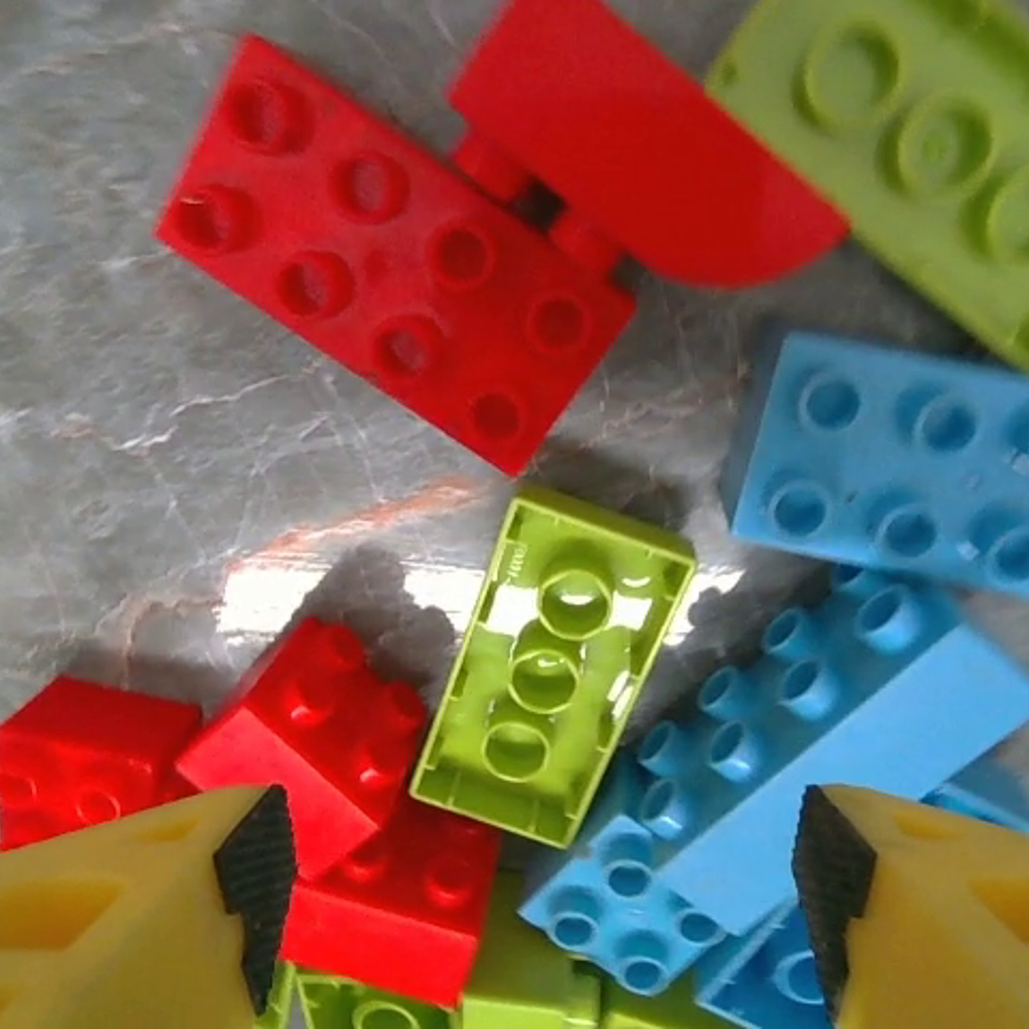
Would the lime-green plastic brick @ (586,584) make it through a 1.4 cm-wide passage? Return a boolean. False
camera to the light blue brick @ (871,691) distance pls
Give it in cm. 12.1
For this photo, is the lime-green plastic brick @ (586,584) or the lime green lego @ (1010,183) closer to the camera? lime green lego
